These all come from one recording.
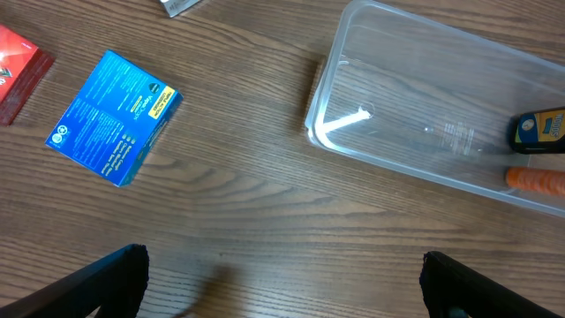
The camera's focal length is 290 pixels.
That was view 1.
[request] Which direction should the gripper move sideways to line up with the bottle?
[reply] Right.
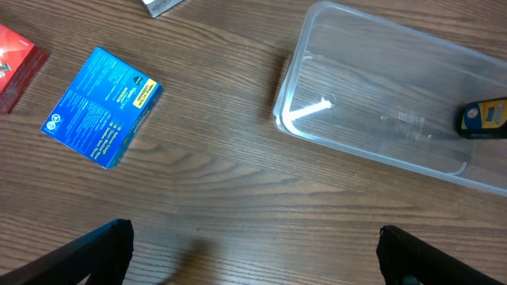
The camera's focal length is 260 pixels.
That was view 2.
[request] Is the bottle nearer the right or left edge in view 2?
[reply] Right.
